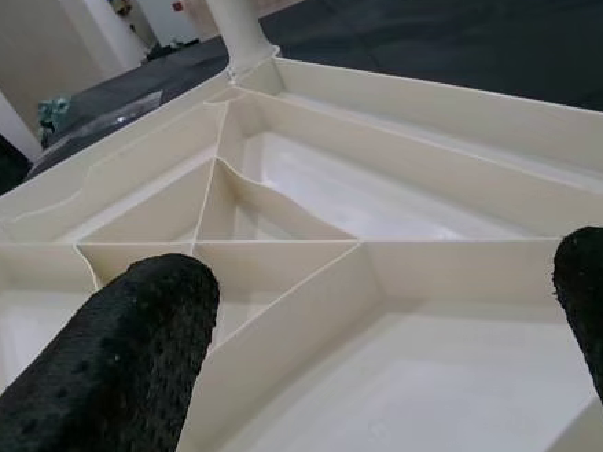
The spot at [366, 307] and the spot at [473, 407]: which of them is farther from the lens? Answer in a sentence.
Of the spot at [366, 307] and the spot at [473, 407], the more distant from the viewpoint is the spot at [366, 307].

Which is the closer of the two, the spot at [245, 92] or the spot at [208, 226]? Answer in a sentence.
Of the two, the spot at [245, 92] and the spot at [208, 226], the one nearest the camera is the spot at [208, 226].

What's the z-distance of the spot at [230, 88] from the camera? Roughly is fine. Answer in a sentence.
The spot at [230, 88] is at a depth of 482 mm.

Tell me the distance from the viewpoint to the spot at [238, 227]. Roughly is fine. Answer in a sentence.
The estimated depth of the spot at [238, 227] from the camera is 313 mm.

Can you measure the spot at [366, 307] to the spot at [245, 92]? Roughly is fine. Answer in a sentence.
The spot at [366, 307] and the spot at [245, 92] are 280 mm apart.

